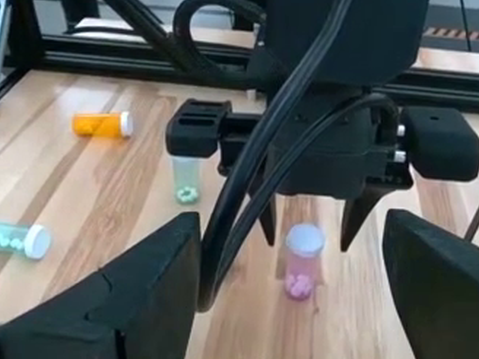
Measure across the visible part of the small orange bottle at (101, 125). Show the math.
Actual size ≈ 6.7 cm
Endpoints: (72, 127), (132, 124)
Size in the image = √((132 − 72)² + (127 − 124)²) = 60 px
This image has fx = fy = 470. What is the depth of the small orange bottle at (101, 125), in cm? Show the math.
Depth = focal length × actual size / size in the image = 470 × 6.7 / 60 = 52.5 cm
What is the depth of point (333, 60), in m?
0.179
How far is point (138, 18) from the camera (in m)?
0.578
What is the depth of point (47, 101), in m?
0.582
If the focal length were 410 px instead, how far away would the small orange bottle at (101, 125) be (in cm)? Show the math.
Depth = focal length × actual size / size in the image = 410 × 6.7 / 60 = 45.8 cm
